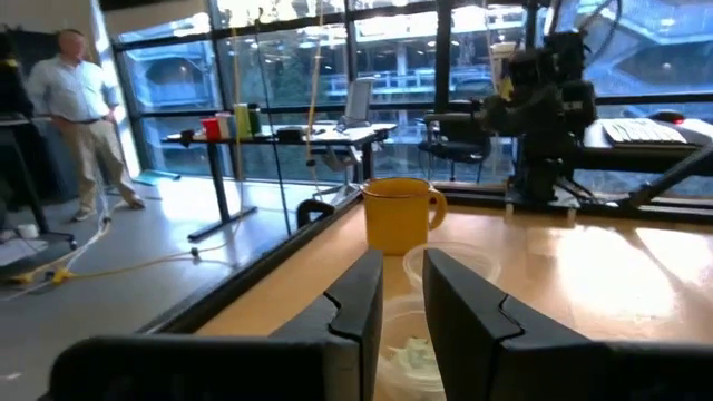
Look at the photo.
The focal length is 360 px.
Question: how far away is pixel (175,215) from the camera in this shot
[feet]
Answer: 10.1

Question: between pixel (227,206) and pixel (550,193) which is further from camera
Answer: pixel (227,206)

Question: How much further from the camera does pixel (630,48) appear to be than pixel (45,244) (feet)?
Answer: 1.3

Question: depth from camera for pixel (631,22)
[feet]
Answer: 8.7

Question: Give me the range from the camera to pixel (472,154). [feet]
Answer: 8.3

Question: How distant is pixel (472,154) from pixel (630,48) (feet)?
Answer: 4.9

